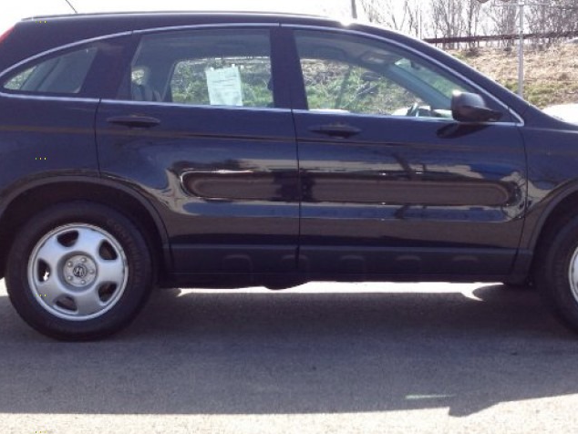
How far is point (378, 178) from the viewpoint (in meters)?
5.55

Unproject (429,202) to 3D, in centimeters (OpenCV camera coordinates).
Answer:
(78, -8, 558)

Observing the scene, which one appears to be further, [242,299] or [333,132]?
[242,299]

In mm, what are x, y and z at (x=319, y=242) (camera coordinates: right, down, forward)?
(168, 142, 5593)

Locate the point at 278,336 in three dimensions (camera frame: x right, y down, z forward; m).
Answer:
(-0.06, 0.69, 5.92)

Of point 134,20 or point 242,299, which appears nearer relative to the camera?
point 134,20

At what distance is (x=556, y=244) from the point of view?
18.5 feet

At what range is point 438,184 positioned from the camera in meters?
5.57

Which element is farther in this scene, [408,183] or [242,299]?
[242,299]

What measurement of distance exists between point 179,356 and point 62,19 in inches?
80.8

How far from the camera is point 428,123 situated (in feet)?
18.5

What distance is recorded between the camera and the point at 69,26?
19.1ft

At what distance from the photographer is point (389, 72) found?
5.74m

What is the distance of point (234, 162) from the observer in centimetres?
556

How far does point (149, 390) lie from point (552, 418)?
1842 mm

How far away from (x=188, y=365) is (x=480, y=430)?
1.71 metres

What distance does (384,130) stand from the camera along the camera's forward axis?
5.57m

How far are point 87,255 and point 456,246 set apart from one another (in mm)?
2036

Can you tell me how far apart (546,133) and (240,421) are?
98.0 inches

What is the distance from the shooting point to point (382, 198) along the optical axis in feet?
18.2

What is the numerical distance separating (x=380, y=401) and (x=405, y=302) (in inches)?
93.3
